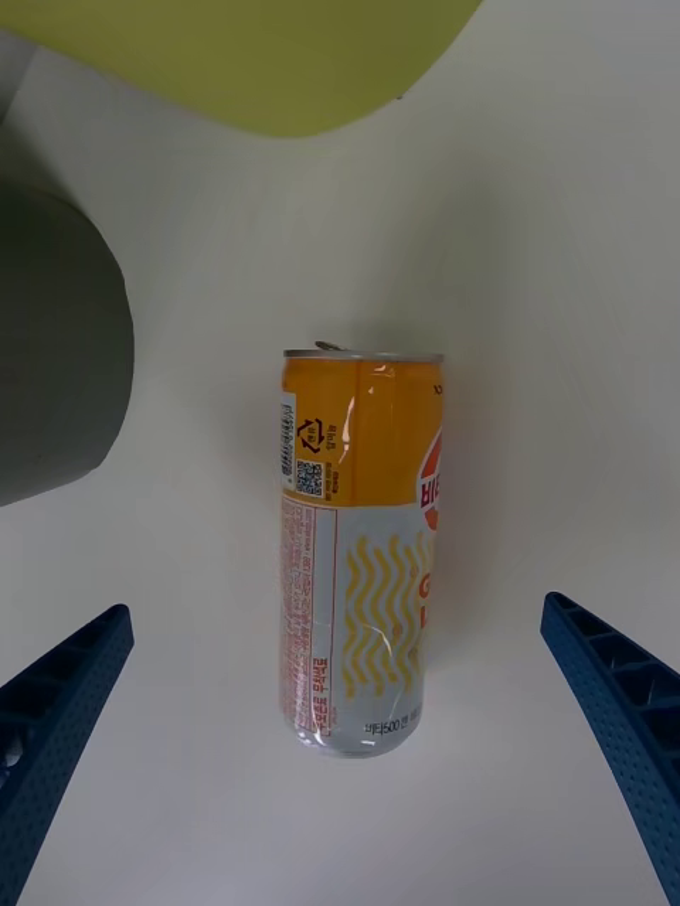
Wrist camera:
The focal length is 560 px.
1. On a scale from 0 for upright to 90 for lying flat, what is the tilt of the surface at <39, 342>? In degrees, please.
2°
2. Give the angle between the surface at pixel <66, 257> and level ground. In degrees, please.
88°
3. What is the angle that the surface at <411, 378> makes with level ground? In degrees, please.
57°
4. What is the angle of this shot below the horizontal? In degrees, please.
61°
